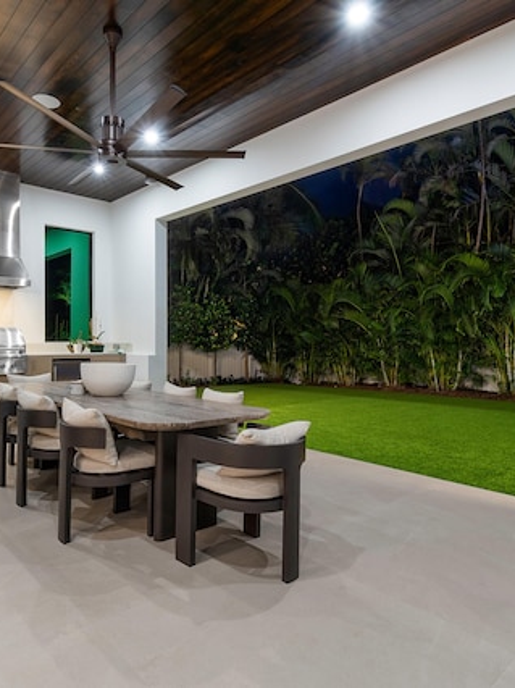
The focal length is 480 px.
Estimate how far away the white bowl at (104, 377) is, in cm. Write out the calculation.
Endpoints: (80, 379), (134, 379)
True span ≈ 36.9 cm
Apparent span = 134 - 80 = 54 px
Depth = focal length * true span / apparent span = 480 * 36.9 / 54 = 328.0 cm
